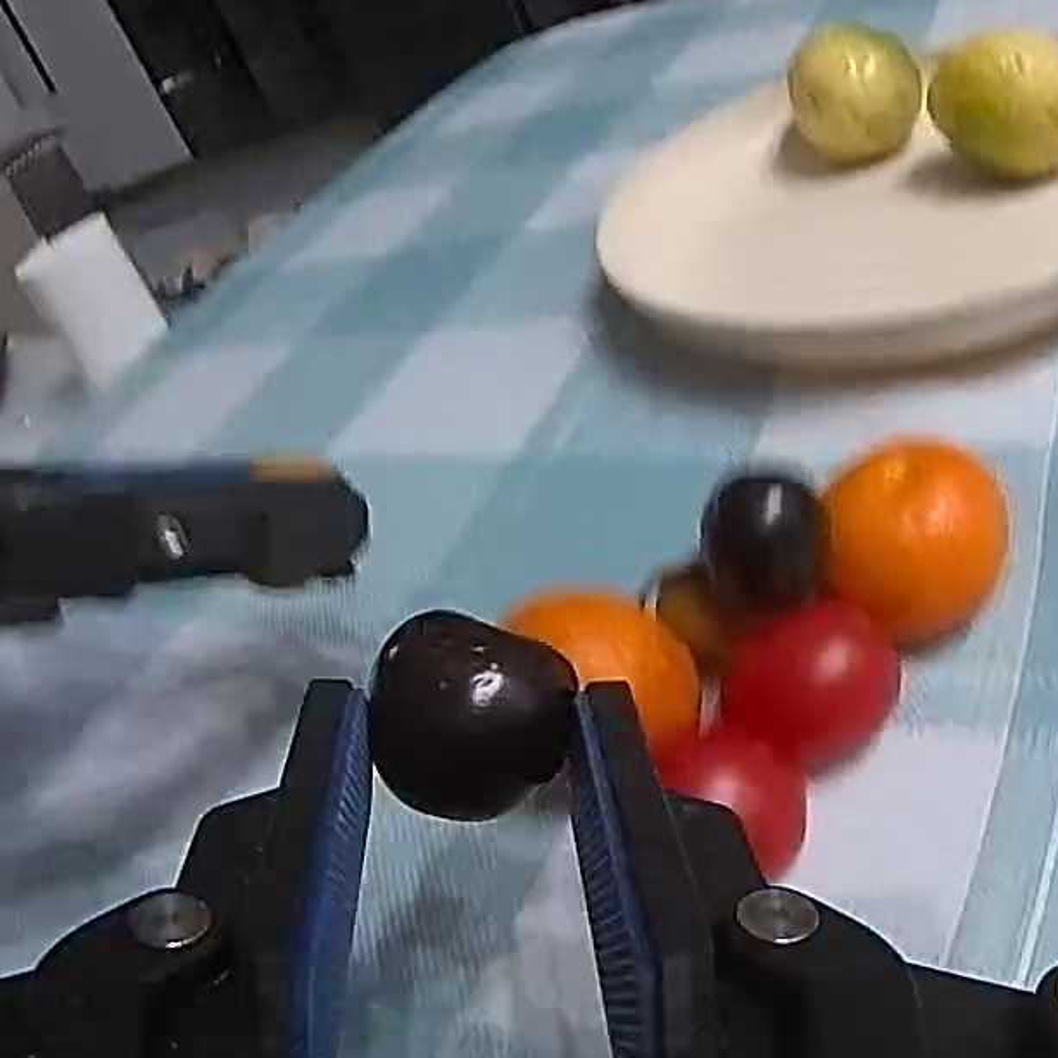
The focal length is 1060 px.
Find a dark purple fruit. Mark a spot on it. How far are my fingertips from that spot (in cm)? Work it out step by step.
Where the fingertips would meet: pixel (474, 758), depth ~ 12.9 cm
Dark purple fruit: pixel (466, 705), depth ~ 12.0 cm
Ahead = object depth - fingertip depth = 12.0 - 12.9 = -0.9 cm
Right of the fingertips ~ -0.1 cm
Down from the fingertips ~ -0.9 cm
Distance = sqrt(ahead**2 + right**2 + down**2) = sqrt((-0.9)**2 + (-0.1)**2 + (-0.9)**2) = 1.3 cm
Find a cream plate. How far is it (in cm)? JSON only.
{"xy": [755, 254], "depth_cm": 33.5}
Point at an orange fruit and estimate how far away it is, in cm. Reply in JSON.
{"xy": [917, 518], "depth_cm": 17.8}
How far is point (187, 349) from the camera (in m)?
0.503
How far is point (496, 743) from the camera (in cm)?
12.0
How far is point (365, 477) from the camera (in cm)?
33.3
